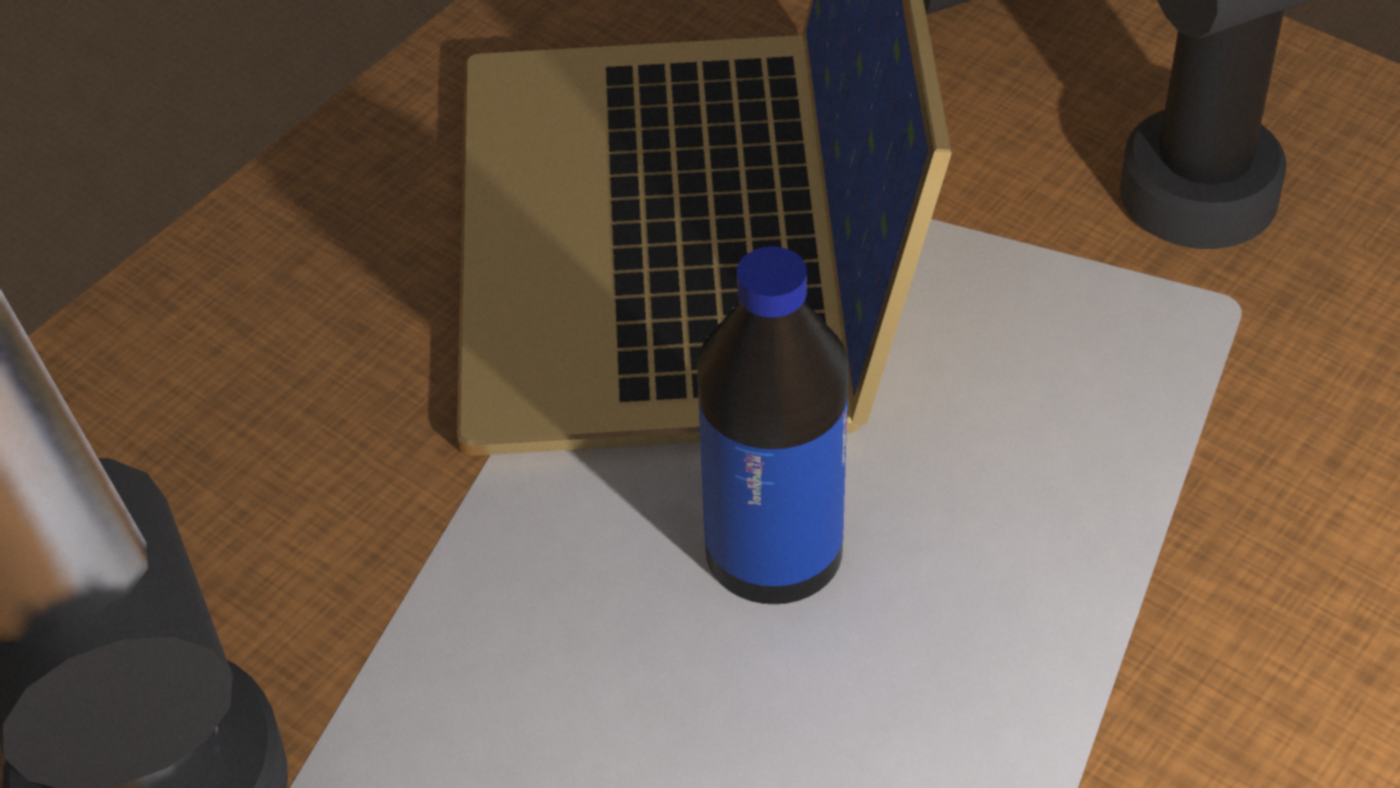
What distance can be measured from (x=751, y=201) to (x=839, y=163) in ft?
0.205

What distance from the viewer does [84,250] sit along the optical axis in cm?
240.0

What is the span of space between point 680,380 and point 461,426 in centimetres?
11.5

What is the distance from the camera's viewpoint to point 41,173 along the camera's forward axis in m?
2.479

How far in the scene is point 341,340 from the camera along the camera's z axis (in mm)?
1245

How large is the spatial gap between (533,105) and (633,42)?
0.090 meters

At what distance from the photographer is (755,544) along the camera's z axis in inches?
42.82

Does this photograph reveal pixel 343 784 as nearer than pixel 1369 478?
Yes

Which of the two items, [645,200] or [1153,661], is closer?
[1153,661]

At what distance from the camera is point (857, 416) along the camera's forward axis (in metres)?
1.179

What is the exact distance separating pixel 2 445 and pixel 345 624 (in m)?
0.319

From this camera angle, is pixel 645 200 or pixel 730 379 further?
pixel 645 200

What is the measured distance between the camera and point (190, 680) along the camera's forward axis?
93.2 centimetres

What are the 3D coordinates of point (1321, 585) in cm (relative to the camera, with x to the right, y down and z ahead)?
(30.0, 9.2, 111.9)

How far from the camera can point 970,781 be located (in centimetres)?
105.2

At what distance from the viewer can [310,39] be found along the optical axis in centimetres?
261.4

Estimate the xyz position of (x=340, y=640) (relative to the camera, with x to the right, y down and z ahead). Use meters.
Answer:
(-0.173, 0.119, 1.115)
